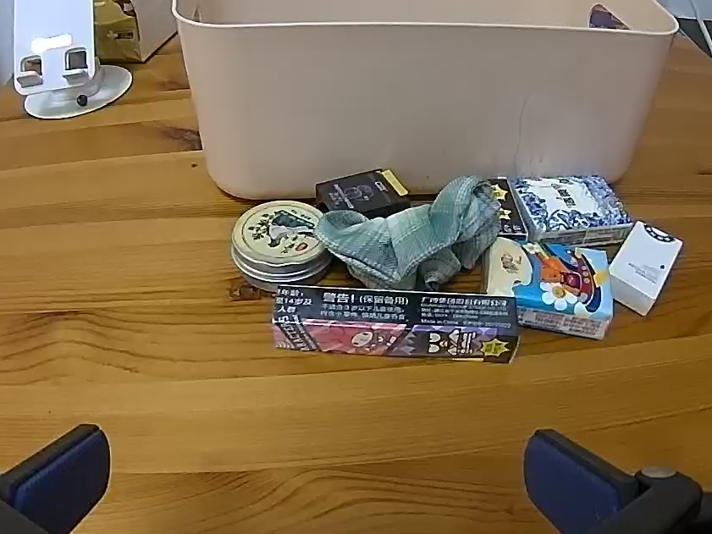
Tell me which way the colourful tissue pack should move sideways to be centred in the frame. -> Left.
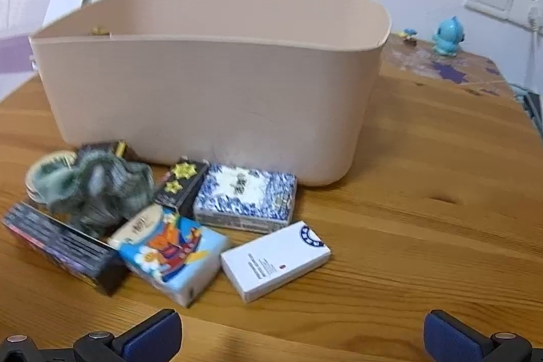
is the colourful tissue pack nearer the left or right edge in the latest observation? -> Left.
